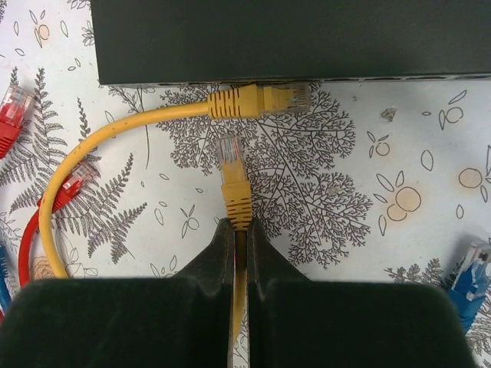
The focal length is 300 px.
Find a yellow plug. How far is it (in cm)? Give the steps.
Pixel: (251, 101)
Edge pixels: (207, 102), (309, 100)
Span in pixels = √((309 − 207)² + (102 − 100)²) = 102 px
True span ≈ 4.3 cm
Depth = focal length × true span ÷ span in pixels = 300 × 4.3 ÷ 102 = 12.6 cm
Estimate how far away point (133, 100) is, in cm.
15.5
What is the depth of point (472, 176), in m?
0.120
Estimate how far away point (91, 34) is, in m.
0.153
